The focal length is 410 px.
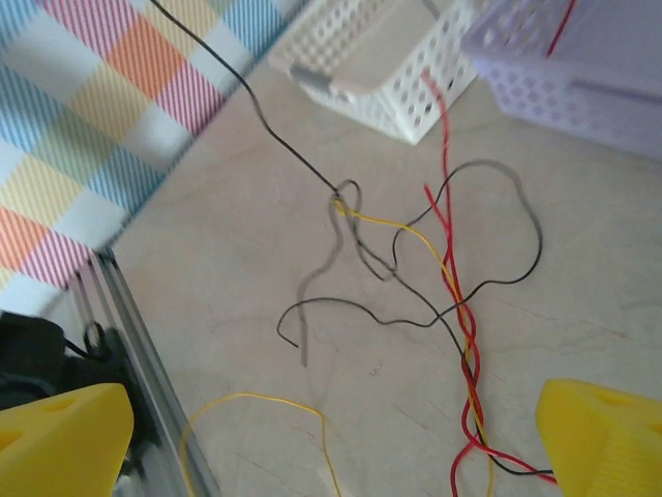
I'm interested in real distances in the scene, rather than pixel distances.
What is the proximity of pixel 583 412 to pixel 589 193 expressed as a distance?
0.251m

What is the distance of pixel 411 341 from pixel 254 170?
322 mm

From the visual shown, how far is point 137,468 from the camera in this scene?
0.400m

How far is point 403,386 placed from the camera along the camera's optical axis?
0.950 feet

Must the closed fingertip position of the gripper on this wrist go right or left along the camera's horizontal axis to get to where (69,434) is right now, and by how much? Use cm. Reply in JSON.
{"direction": "left", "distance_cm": 4.9}

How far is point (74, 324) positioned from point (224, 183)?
32.1 cm

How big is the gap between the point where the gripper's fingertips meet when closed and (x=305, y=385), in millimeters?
255

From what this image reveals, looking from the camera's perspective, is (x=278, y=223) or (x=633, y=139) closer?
(x=633, y=139)

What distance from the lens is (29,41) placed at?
1.754 ft

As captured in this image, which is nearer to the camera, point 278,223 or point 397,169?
point 397,169

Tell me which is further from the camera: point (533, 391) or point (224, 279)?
point (224, 279)

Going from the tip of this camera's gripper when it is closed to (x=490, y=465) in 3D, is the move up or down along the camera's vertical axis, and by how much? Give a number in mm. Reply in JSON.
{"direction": "down", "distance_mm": 93}

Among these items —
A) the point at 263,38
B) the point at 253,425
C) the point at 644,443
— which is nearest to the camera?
the point at 644,443

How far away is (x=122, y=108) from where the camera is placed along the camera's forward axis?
630mm

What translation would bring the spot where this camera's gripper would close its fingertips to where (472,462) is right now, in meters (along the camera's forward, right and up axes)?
(0.152, 0.087, -0.094)

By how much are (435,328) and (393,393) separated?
5.6cm

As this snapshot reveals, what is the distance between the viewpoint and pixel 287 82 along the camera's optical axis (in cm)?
58.6

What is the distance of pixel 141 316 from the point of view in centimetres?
52.2

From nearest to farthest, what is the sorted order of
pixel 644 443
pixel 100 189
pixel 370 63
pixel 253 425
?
pixel 644 443 < pixel 253 425 < pixel 370 63 < pixel 100 189

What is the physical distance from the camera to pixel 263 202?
48.5 centimetres

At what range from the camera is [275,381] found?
35.5cm

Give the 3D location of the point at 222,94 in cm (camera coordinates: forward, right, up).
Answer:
(71.3, -18.2, 27.3)

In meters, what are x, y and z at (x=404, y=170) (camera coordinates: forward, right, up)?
(0.382, 0.074, 0.075)

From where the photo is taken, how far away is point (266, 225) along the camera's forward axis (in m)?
0.462

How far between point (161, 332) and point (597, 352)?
433mm

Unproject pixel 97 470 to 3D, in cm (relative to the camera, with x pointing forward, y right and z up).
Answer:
(8.2, -4.7, -4.5)

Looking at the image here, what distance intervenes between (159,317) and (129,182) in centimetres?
29.9
